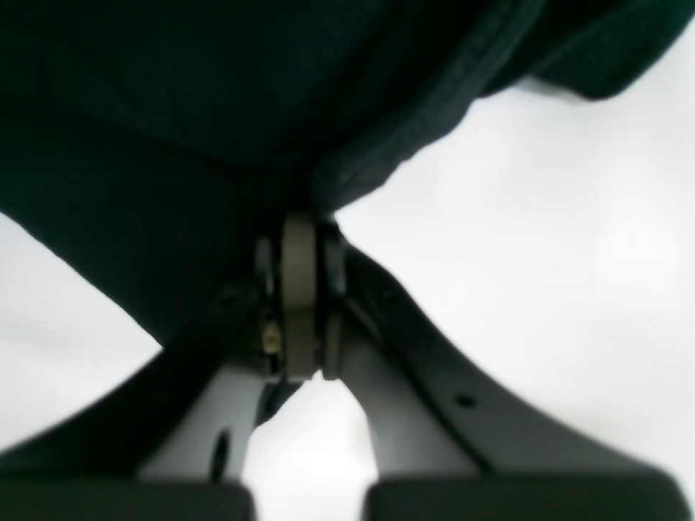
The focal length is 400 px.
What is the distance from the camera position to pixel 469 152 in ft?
0.35

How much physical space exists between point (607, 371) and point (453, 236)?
0.172ft

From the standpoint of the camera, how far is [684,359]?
10.5 centimetres

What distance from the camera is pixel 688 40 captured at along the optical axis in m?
0.10

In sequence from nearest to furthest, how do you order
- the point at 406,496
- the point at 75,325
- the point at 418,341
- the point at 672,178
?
the point at 406,496 < the point at 418,341 < the point at 672,178 < the point at 75,325

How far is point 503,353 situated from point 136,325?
0.401ft

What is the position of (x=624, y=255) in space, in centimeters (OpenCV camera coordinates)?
(6.8, -0.1, 10.4)

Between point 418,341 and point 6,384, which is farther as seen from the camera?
point 6,384

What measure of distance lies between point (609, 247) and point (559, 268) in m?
0.01

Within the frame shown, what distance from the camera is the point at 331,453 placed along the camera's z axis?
0.13 meters

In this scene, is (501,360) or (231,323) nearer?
(231,323)

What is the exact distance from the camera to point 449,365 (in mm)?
67

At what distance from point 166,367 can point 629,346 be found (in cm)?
11.0

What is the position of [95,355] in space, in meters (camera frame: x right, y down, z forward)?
(-0.099, 0.037, 0.147)

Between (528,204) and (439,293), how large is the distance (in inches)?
1.28

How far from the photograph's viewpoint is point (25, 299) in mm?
155

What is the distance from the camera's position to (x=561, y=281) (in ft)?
0.35

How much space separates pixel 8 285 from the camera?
0.16 m

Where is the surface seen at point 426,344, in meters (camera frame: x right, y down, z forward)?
(0.014, 0.015, 0.072)

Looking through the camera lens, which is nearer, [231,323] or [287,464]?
[231,323]

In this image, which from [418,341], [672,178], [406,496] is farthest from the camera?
[672,178]

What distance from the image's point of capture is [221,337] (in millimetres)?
71

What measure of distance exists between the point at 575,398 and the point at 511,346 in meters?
0.02
